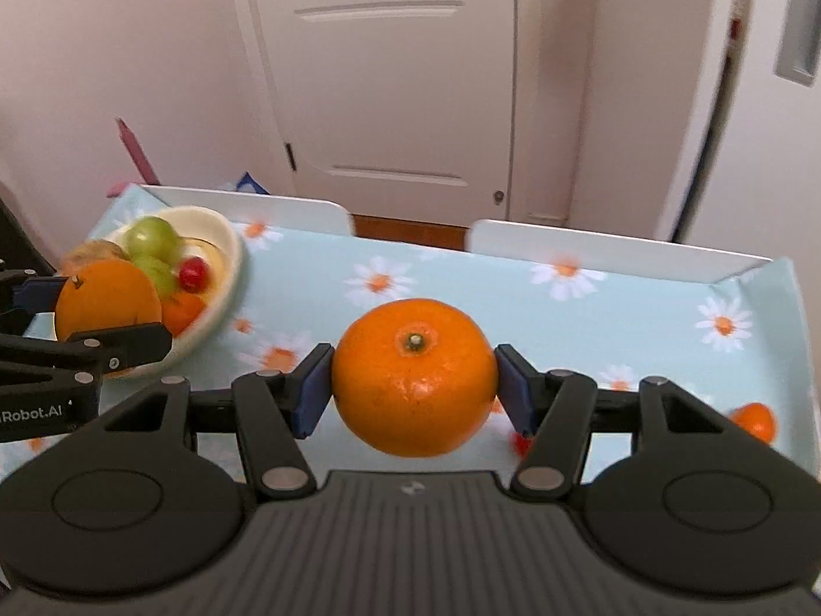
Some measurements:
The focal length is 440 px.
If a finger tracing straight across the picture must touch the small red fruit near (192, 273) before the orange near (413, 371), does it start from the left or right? Left
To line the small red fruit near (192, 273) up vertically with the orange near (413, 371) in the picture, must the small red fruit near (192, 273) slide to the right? Yes
